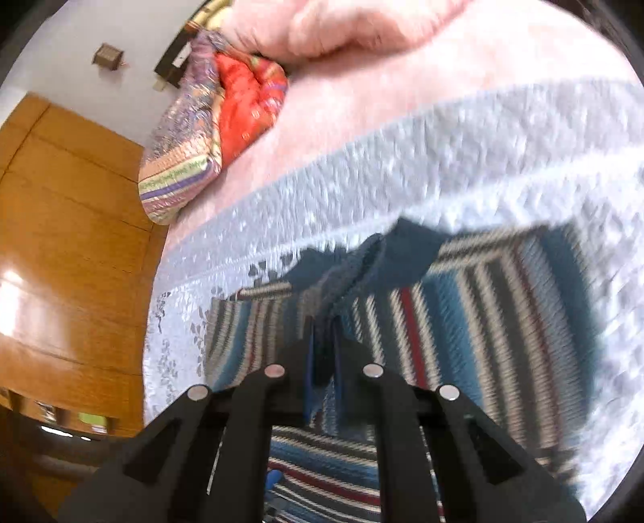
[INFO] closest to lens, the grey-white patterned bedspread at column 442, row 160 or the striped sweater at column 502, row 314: The striped sweater.
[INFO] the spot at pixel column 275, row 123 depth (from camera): 56.2 cm.
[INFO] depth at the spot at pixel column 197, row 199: 75.2 cm.
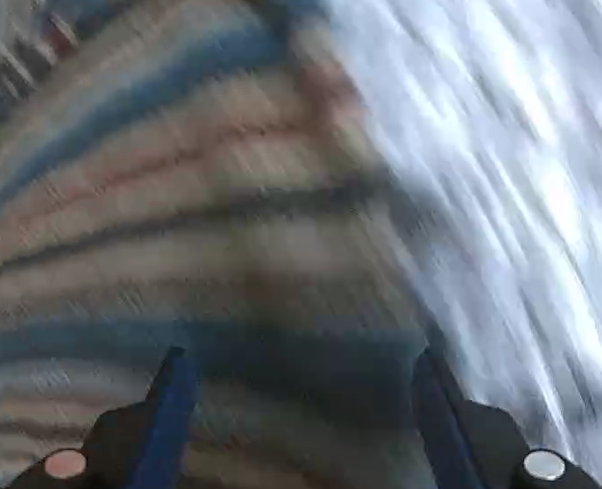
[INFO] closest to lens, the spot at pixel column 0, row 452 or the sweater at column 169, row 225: The sweater at column 169, row 225.
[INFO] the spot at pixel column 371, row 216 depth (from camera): 17.3 cm.
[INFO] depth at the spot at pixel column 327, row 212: 18.3 cm.
